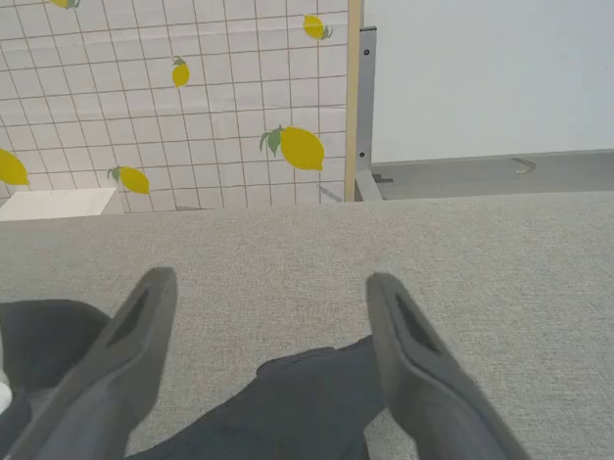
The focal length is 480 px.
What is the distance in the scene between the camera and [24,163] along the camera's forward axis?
35.31 inches

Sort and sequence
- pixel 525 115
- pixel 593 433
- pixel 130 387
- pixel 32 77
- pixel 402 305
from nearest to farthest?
pixel 130 387 → pixel 402 305 → pixel 593 433 → pixel 32 77 → pixel 525 115

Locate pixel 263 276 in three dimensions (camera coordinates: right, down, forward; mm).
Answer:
(-30, 32, 327)

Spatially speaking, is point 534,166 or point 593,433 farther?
point 534,166

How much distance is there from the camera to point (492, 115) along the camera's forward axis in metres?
1.068

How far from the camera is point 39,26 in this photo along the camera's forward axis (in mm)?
763

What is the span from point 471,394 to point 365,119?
39.43 inches

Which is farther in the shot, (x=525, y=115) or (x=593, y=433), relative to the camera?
(x=525, y=115)

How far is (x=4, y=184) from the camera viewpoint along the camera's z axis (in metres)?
0.920

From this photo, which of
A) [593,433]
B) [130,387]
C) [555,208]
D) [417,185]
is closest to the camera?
[130,387]

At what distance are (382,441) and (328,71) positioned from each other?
708 mm

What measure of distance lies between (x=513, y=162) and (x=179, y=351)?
109.3 cm

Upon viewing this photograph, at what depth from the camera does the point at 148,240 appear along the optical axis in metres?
0.374

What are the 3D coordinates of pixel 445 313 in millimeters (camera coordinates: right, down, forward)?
(80, 50, 292)

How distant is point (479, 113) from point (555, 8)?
0.228 metres

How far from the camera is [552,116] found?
1078mm

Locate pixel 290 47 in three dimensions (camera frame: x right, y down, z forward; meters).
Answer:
(-0.029, -0.302, 0.803)

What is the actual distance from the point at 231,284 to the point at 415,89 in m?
0.829

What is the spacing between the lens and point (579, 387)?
248mm

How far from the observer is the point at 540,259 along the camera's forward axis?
0.343 m

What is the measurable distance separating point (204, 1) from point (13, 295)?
23.94 inches

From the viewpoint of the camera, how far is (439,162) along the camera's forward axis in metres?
1.186
